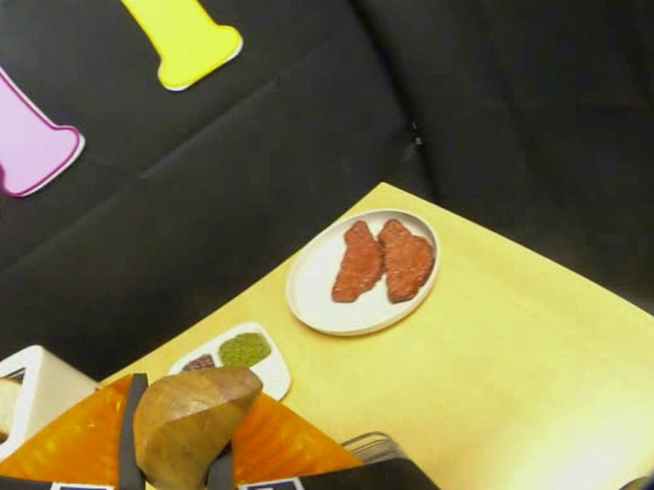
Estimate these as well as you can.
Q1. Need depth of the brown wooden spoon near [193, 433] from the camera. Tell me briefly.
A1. I'd say 0.086 meters.

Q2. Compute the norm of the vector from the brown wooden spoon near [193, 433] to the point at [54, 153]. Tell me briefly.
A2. Straight line: 0.586 meters.

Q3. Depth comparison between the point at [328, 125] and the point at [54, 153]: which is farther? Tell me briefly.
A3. the point at [328, 125]

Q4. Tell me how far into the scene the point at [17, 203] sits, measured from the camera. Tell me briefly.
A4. Roughly 0.480 meters from the viewpoint.

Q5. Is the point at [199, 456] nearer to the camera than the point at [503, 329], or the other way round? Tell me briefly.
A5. It looks like the point at [199, 456] is nearer.

